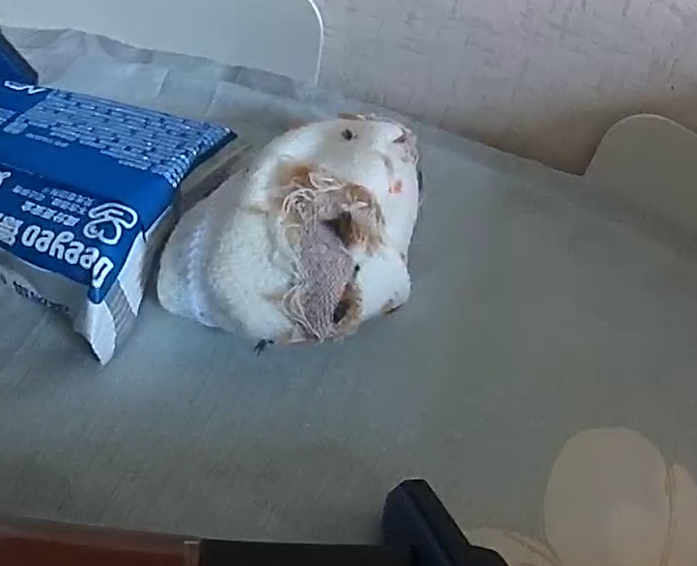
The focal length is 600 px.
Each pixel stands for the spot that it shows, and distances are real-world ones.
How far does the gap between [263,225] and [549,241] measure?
0.111 meters

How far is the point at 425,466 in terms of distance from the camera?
0.141 meters

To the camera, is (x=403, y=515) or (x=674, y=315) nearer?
(x=403, y=515)

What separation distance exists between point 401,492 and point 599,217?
0.137 metres

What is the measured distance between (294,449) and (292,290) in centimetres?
3.8

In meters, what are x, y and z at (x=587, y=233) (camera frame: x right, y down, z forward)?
(0.088, -0.018, 0.203)

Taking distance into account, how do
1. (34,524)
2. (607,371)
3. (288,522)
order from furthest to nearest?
(607,371), (288,522), (34,524)

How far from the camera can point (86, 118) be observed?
152mm

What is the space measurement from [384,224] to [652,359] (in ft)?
0.364

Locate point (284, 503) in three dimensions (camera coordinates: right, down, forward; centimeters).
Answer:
(-1.3, 4.9, 12.7)

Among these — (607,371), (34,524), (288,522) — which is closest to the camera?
(34,524)

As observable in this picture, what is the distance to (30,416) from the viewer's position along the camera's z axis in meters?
0.122

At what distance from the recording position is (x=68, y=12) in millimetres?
206

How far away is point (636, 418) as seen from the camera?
0.544 feet

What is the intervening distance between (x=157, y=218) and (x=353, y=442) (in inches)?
2.81

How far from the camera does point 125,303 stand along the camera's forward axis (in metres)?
0.134

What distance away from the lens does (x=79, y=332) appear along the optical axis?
12.8cm

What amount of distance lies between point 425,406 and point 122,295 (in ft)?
0.265

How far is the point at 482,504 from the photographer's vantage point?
0.455ft

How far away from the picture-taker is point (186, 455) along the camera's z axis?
0.127 meters

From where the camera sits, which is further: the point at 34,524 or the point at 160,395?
the point at 160,395

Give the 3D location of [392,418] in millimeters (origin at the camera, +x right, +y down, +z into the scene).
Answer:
(12, 33, 146)

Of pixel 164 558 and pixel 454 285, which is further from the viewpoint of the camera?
pixel 454 285
